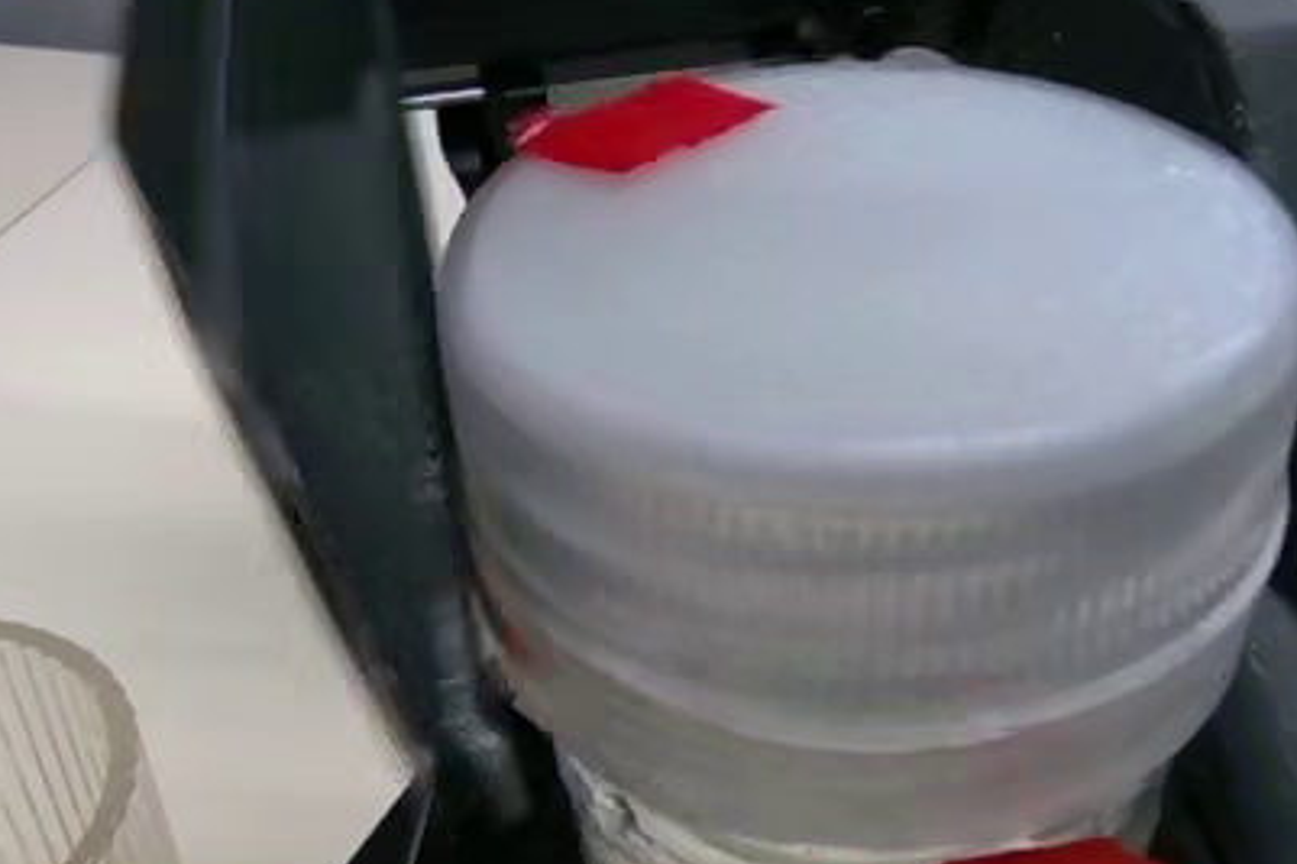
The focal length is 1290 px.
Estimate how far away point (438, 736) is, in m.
0.062
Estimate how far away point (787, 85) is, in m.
0.063
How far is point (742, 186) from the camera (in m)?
0.058
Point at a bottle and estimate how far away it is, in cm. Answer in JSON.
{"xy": [949, 289], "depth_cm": 5.4}
